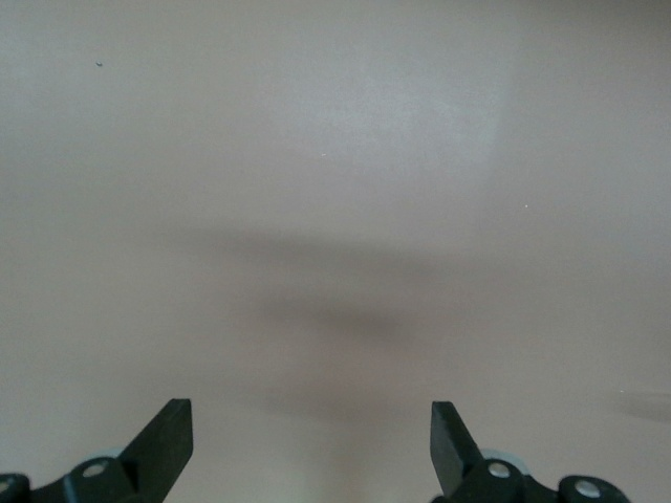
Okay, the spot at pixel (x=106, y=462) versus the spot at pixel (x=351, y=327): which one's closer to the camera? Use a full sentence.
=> In the comparison between the spot at pixel (x=106, y=462) and the spot at pixel (x=351, y=327), the closer to the camera is the spot at pixel (x=106, y=462).
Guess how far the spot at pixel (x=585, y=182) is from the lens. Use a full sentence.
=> The distance from the camera to the spot at pixel (x=585, y=182) is 0.515 meters.
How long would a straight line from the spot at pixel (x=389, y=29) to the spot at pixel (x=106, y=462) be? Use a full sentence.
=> A straight line from the spot at pixel (x=389, y=29) to the spot at pixel (x=106, y=462) would be 0.517 meters long.
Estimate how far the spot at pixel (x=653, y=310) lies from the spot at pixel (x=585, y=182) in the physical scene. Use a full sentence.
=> The vector from the spot at pixel (x=585, y=182) to the spot at pixel (x=653, y=310) has a length of 0.206 meters.
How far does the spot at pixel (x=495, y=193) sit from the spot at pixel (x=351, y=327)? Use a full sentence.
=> The distance of the spot at pixel (x=351, y=327) from the spot at pixel (x=495, y=193) is about 0.265 meters.
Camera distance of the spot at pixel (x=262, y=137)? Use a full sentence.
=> The image puts the spot at pixel (x=262, y=137) at a depth of 0.524 meters.
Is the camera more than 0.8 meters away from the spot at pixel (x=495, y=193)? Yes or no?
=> no
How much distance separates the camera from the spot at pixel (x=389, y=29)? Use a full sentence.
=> The spot at pixel (x=389, y=29) appears at a camera distance of 0.487 meters.
